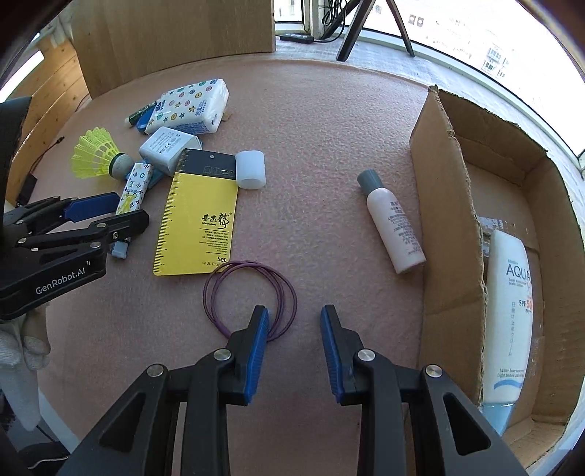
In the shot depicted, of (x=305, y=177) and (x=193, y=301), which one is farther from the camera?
(x=305, y=177)

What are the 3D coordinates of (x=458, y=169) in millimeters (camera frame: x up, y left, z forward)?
(43, -83, 86)

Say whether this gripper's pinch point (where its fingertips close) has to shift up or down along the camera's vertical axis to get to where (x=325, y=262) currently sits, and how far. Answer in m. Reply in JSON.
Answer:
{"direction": "up", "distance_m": 0.032}

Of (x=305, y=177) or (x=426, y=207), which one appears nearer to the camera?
(x=426, y=207)

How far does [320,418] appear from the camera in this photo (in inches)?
4.15

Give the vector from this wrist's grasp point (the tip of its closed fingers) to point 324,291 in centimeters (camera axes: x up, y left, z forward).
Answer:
(1.5, -1.7, 0.2)

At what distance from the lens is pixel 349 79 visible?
0.687 ft

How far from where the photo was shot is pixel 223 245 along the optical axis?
0.141m

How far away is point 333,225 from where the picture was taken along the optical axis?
0.475ft

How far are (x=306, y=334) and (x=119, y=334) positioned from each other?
14.0 centimetres

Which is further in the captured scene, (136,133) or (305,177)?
(136,133)

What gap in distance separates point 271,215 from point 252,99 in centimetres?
15.2

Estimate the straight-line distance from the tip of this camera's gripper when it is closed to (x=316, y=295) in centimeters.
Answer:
1.8

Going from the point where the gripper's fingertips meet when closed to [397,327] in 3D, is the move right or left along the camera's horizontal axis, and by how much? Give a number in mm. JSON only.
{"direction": "right", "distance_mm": 62}

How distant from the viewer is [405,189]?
6.00 inches

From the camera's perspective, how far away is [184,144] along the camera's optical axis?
146mm

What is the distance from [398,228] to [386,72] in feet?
0.878

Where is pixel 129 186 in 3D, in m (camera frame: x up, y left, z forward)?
(0.056, 0.137, 0.146)

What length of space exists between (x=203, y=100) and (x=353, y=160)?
13.9 cm

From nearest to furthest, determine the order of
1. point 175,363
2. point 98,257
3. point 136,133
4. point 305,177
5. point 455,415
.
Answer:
point 455,415
point 98,257
point 175,363
point 305,177
point 136,133

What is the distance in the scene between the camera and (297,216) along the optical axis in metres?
0.148

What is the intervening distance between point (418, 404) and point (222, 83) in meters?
0.258

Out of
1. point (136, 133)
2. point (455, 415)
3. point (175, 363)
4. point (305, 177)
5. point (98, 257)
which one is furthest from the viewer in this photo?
point (136, 133)

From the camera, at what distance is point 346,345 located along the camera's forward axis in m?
0.085

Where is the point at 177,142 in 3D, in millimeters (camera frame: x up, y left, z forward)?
(89, 92, 146)

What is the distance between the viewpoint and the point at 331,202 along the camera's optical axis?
0.493 feet
